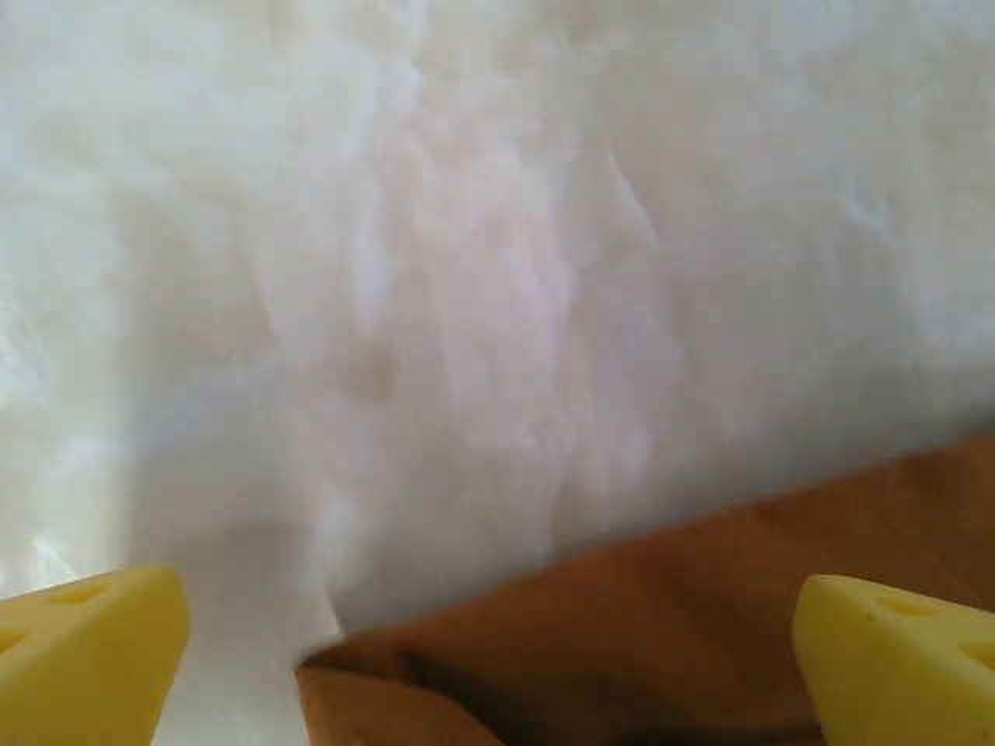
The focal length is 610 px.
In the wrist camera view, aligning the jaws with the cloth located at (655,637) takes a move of 34 mm right and 33 mm down.
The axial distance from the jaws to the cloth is 22 mm.
